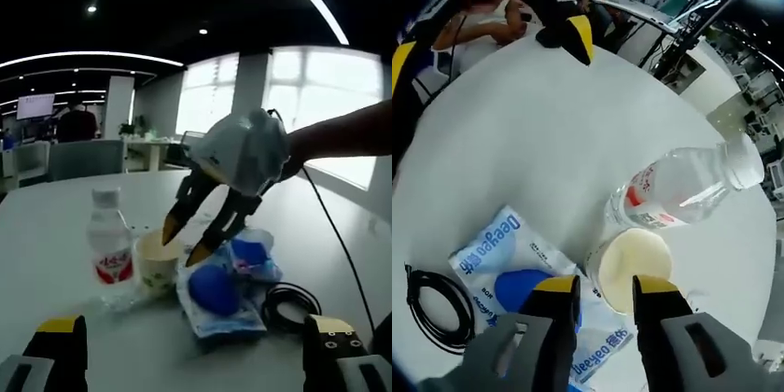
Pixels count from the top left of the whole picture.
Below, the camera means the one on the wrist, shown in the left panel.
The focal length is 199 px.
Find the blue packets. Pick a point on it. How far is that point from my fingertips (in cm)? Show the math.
Where the fingertips would meet: pixel (201, 302), depth ≈ 12.4 cm
Blue packets: pixel (228, 282), depth ≈ 33.4 cm
Ahead = object depth - fingertip depth = 33.4 - 12.4 = 21.0 cm
Right of the fingertips ≈ 4.2 cm
Down from the fingertips ≈ 4.9 cm
Total distance = √(ahead² + right² + down²) = √(21.0² + 4.2² + 4.9²) = 22.0 cm
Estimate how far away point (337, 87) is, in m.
1.513
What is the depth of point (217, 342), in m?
0.240
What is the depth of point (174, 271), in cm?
28.4
